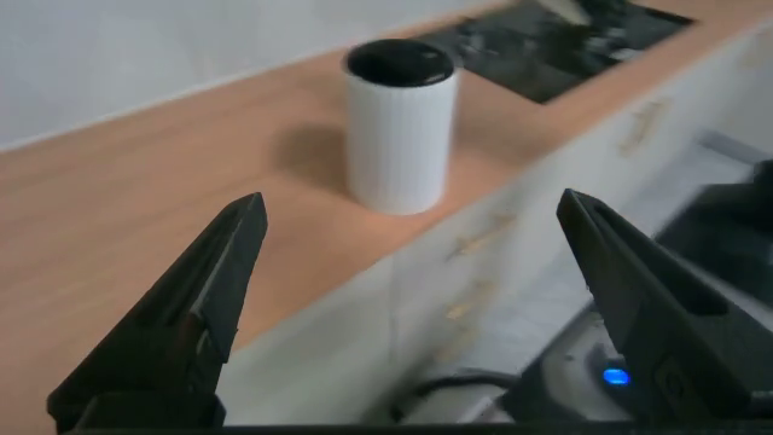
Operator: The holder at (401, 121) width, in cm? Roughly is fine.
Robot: approx. 13 cm
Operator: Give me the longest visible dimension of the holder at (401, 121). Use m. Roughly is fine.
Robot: approx. 0.24 m
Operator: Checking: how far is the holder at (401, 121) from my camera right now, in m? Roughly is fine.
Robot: approx. 0.47 m
